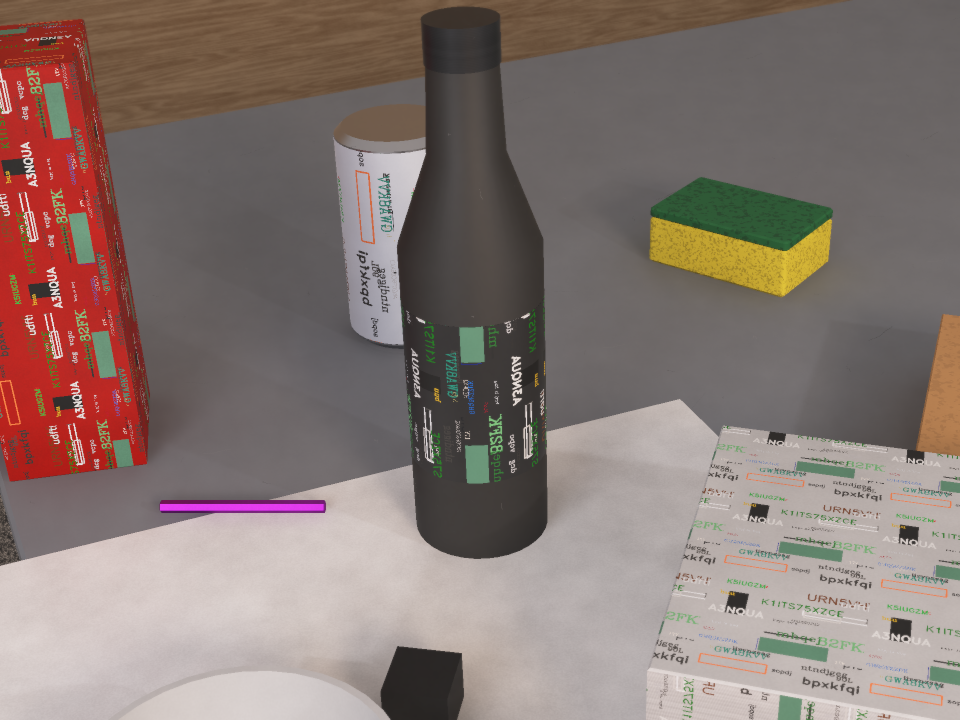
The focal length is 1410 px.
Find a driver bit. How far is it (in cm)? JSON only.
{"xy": [242, 506], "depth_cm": 65.1}
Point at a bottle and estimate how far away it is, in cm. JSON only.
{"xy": [472, 307], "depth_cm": 55.6}
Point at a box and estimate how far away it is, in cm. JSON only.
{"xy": [62, 269], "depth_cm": 63.6}
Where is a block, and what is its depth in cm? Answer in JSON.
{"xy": [423, 685], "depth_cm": 51.7}
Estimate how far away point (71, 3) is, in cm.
287.5
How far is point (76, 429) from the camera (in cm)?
67.6
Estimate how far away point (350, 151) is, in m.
0.733
